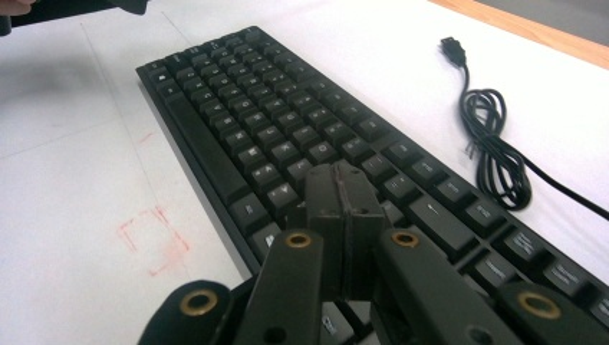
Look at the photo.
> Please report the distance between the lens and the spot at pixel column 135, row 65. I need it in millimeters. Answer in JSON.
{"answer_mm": 309}
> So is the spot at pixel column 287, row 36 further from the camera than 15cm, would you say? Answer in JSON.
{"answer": true}
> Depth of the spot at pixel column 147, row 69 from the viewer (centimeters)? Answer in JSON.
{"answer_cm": 27.4}
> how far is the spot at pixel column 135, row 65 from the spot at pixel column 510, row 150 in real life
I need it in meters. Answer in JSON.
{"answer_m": 0.331}
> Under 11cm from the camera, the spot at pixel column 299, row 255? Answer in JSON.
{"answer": true}
